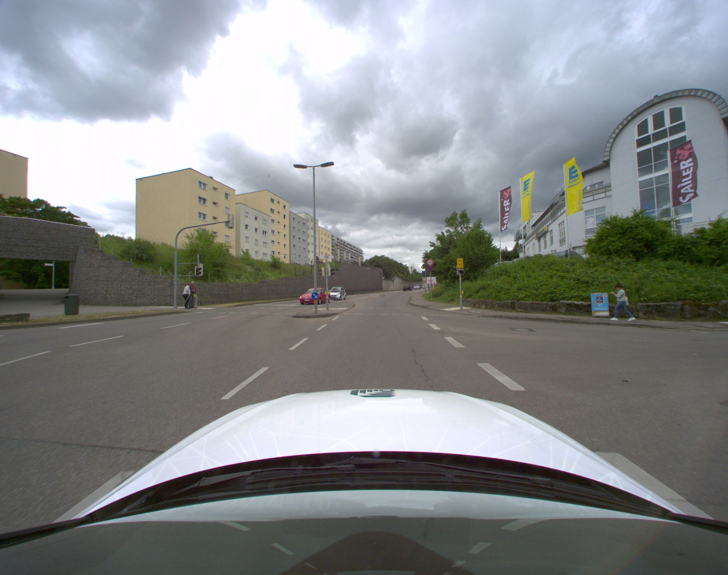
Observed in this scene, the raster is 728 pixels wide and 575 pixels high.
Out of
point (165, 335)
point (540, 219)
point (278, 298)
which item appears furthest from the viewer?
point (540, 219)

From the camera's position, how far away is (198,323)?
38.2 ft

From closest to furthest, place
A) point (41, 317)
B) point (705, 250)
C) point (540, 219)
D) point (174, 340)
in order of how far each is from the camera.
point (174, 340) < point (41, 317) < point (705, 250) < point (540, 219)

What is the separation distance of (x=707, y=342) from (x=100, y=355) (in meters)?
15.4

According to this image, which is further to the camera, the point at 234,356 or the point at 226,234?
the point at 226,234

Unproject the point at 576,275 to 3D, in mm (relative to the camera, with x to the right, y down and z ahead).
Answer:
(11543, -557, 15148)

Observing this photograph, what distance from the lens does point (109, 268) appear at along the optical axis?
1967cm

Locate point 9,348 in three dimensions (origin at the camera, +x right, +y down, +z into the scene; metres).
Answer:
(-9.15, 1.58, 6.93)

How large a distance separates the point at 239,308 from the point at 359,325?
12.2 m

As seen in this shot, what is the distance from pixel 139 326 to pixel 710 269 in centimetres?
2624

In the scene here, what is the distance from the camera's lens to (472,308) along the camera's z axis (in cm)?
1741

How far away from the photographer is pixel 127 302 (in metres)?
19.5

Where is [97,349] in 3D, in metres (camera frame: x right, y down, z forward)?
(-6.75, 1.56, 6.76)

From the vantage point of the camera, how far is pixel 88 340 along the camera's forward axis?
805cm

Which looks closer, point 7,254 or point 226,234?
point 7,254

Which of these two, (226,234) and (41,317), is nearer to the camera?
(41,317)

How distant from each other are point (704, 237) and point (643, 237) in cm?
229

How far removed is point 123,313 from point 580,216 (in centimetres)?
4223

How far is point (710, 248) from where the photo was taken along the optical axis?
1368 cm

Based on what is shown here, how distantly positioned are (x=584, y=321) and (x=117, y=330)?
18.4 meters

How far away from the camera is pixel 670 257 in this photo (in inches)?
621

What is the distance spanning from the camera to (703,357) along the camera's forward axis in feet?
18.9

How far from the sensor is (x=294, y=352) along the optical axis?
6.44 metres
